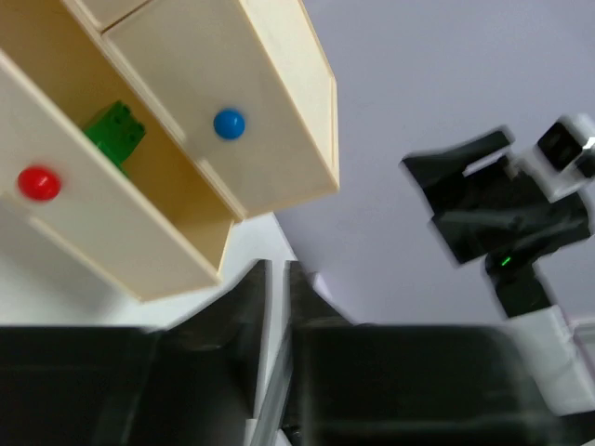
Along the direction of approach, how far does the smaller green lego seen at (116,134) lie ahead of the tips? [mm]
About 134 millimeters.

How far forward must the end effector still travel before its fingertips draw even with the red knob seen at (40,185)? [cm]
About 5.0 centimeters.

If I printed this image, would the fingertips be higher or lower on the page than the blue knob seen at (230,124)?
Lower.

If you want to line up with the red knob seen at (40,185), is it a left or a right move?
Left.

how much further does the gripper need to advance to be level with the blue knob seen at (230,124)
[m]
About 0.101 meters.

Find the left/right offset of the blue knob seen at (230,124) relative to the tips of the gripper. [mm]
31 millimeters to the left.

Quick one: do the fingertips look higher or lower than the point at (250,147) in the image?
Lower.

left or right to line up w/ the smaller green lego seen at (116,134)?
Left.

